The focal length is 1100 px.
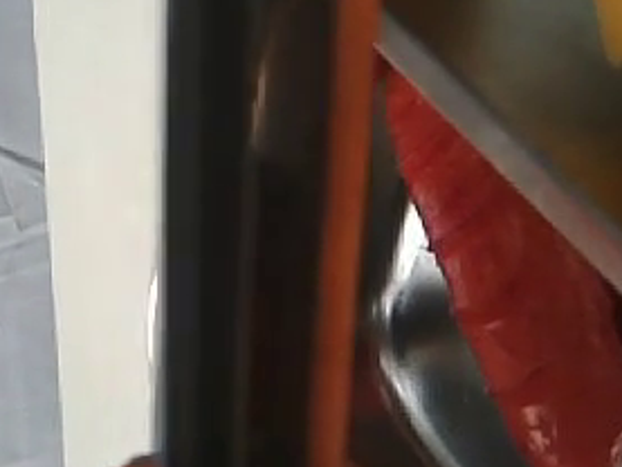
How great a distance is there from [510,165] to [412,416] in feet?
0.449

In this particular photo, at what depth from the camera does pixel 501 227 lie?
0.675 ft

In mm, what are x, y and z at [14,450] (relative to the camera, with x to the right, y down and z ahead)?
(-183, 134, 672)

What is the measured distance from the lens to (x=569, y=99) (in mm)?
161

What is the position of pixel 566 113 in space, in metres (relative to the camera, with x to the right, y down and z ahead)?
(0.035, -0.017, 0.158)

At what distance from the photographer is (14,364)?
661 mm

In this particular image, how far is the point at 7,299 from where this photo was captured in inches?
25.68

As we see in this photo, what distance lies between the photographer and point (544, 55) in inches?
6.73

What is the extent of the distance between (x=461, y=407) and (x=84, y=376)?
0.319 m

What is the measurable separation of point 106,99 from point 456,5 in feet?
1.017

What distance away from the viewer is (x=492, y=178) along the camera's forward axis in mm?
208

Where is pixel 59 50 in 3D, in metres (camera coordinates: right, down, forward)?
(-0.120, -0.087, 0.520)

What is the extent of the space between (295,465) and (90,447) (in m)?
0.504

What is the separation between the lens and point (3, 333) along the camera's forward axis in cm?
65.5

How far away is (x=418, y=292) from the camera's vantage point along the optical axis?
0.897ft

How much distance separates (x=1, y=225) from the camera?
641mm

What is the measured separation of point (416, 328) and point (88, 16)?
266 mm

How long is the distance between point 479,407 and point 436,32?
11.2cm
